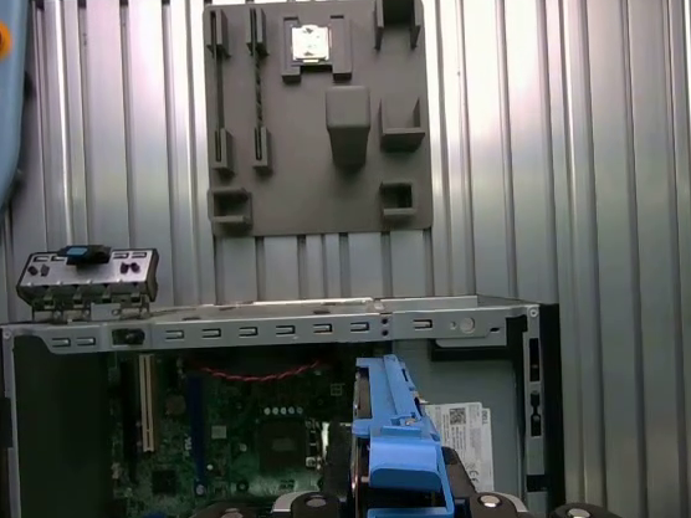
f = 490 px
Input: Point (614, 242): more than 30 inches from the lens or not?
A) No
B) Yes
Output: A
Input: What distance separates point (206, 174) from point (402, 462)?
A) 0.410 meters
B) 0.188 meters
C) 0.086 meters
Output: A
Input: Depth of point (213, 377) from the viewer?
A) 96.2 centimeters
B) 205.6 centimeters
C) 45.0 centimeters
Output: C
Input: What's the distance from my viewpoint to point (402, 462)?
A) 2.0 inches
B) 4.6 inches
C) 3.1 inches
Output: B
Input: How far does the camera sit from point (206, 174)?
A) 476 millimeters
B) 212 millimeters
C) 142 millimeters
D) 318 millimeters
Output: A
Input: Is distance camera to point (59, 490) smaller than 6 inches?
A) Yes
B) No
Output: B
